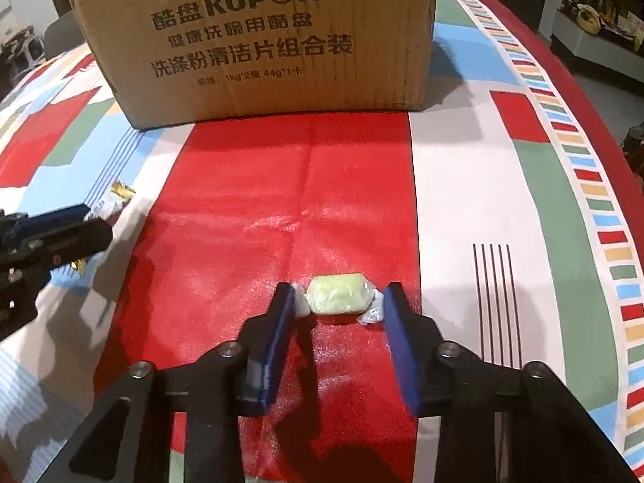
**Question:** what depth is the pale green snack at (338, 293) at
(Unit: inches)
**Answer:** Roughly 4.6 in from the viewpoint.

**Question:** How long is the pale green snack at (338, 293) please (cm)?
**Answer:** I'd say 2.7 cm.

